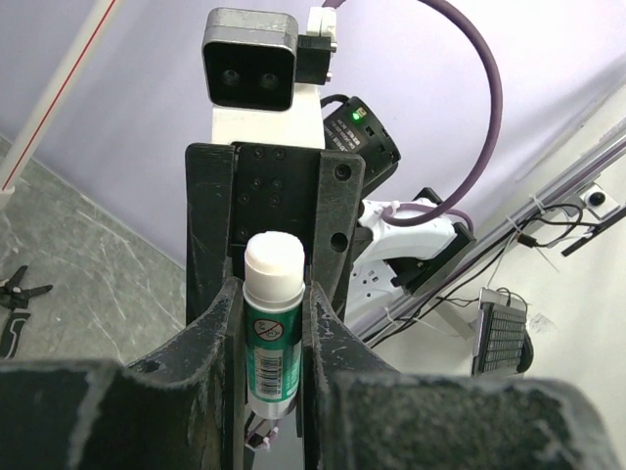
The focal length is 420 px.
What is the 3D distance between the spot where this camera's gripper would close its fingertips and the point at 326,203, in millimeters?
60

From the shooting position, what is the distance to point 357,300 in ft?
1.862

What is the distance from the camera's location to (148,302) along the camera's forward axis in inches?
27.26

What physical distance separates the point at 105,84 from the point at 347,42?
426mm

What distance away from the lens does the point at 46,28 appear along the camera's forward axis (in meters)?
0.681

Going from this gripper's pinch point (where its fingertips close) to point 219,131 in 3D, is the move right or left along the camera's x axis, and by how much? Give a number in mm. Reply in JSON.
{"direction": "left", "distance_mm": 35}

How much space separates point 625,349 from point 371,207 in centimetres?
122.6

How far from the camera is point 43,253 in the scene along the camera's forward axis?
0.605m

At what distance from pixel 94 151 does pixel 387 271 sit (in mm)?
590

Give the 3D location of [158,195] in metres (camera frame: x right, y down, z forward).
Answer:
(-0.301, -0.077, 0.813)

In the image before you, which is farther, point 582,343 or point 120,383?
point 582,343

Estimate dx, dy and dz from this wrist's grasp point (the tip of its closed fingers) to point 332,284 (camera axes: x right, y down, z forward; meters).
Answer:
(0.020, 0.003, 0.039)

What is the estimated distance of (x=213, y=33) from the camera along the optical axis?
181 millimetres

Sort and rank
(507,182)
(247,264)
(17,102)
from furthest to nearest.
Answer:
(507,182) > (17,102) > (247,264)

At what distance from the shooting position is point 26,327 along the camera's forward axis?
1.676 ft

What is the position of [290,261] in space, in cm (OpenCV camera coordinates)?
(-0.6, 0.7, 10.3)

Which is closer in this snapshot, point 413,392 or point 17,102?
point 413,392

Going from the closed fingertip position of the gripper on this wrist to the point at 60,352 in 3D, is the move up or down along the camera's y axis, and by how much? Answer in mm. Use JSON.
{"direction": "down", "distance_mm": 131}

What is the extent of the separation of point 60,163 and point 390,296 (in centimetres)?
66.1

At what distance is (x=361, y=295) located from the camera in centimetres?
56.4

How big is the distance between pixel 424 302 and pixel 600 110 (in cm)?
49.7

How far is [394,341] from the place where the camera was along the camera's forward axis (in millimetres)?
1128

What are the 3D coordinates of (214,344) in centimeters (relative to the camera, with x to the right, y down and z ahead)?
(-2.0, 2.3, 8.7)

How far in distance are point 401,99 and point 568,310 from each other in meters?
0.805

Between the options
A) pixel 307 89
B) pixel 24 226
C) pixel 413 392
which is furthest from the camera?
pixel 24 226

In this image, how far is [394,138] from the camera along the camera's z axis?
80.0 cm

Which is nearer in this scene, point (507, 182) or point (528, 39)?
point (528, 39)
